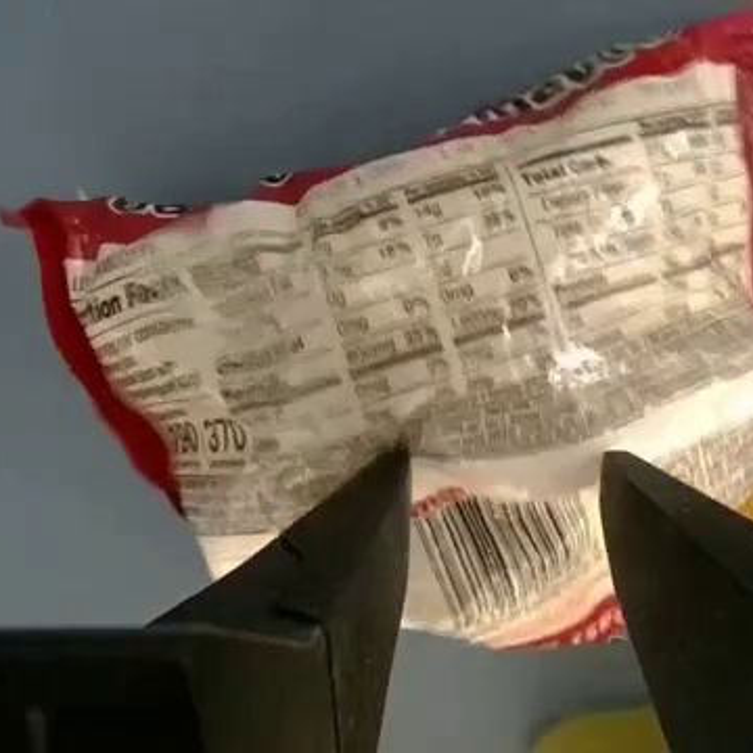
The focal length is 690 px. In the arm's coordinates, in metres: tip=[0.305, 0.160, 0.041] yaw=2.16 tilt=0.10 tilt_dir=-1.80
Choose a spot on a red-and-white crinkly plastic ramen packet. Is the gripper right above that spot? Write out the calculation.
Red-and-white crinkly plastic ramen packet: at (461, 356)
Spot straight below the gripper: (519, 490)
Gap right in the picture ≈ -0.009 m
Gap up in the picture ≈ 0.022 m
Picture right, in the arm's axes = (cos(yaw), sin(yaw)) = (cos(2.16), sin(2.16)) = (-0.556, 0.831)
Picture up, in the arm's axes = (-sin(yaw), cos(yaw)) = (-0.831, -0.556)
Move = gap right * picture right + gap up * picture up = -0.009 * (-0.556, 0.831) + 0.022 * (-0.831, -0.556) = (-0.013, -0.020) m
New position = tip + move = (0.305, 0.160) + (-0.013, -0.020) = (0.292, 0.140) m
Length of the move = sqrt((-0.013)^2 + (-0.020)^2) = 0.024 m
Lined up (within 0.02 m)? 0.024 >= 0.02, so no
